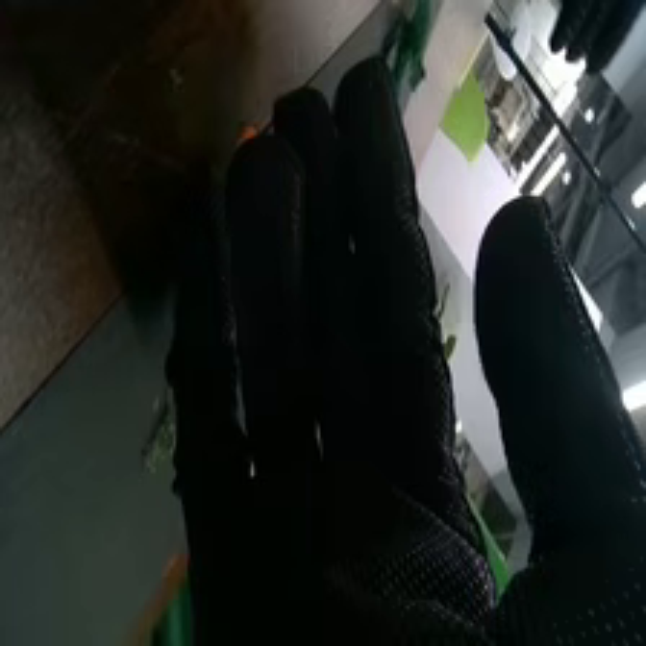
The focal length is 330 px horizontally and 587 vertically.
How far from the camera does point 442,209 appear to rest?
3.065m

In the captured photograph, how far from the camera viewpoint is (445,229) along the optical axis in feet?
9.928

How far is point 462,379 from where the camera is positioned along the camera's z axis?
10.803 feet
